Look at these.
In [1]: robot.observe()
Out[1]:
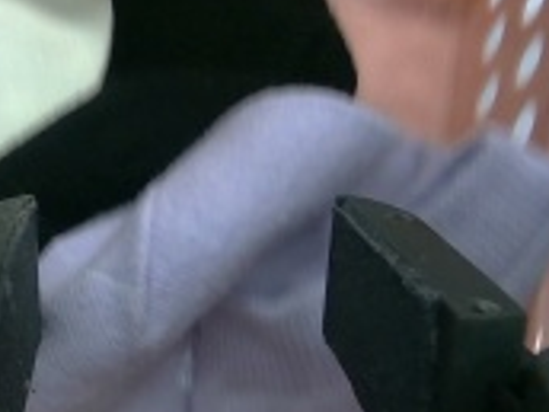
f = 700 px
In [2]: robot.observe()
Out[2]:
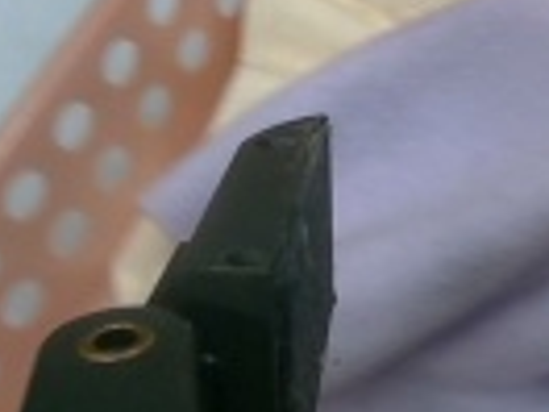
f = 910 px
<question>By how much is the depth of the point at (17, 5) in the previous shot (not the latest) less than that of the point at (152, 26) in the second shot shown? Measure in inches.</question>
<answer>1.4 in</answer>
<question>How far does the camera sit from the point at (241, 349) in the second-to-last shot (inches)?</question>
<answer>5.4 in</answer>
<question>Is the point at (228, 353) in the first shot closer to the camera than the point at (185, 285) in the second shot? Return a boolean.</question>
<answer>false</answer>
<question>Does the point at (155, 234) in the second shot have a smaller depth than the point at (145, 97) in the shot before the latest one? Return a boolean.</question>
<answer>false</answer>
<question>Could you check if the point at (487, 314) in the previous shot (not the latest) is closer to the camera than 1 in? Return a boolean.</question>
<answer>false</answer>
